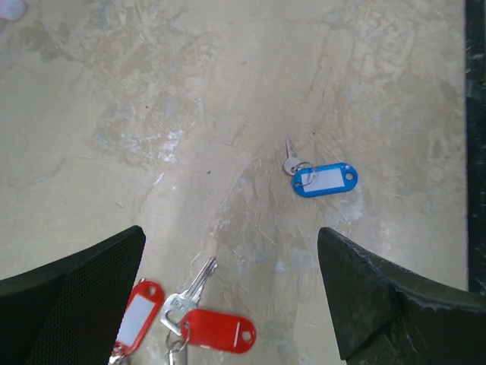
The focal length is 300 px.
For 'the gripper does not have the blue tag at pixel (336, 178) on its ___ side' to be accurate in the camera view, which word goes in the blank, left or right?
left
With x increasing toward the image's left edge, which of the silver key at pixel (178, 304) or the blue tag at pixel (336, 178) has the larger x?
the silver key
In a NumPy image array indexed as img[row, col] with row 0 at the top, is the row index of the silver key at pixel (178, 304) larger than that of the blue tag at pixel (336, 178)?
yes
